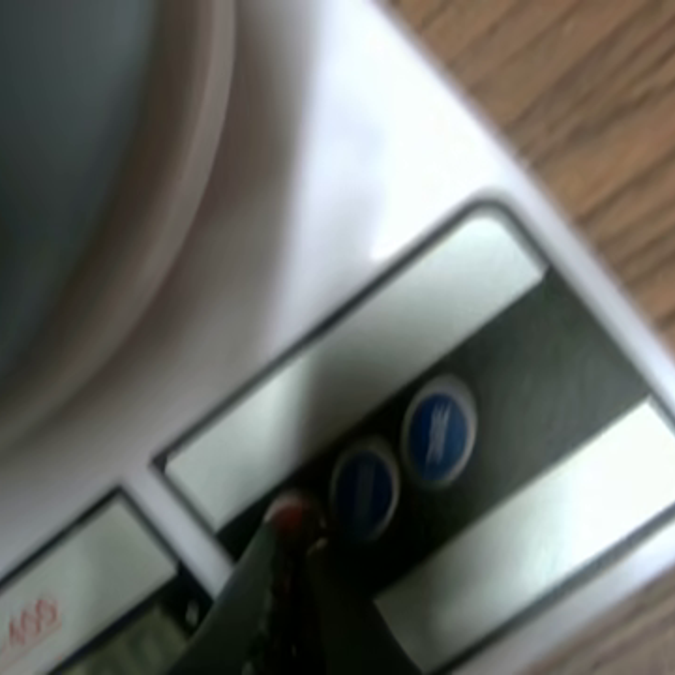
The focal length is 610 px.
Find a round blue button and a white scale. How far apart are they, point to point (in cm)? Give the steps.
Round blue button: pixel (441, 415), depth ≈ 9.2 cm
White scale: pixel (387, 265), depth ≈ 9.2 cm
Gap across the image ≈ 2.4 cm
Depth gap = 9.2 − 9.2 = 0.0 cm
Straight-line distance = √(gap across the image² + depth gap²) = √(2.4² + 0.0²) = 2.4 cm
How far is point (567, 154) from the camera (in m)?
0.109
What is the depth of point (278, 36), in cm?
9.3
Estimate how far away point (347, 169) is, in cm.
9.2
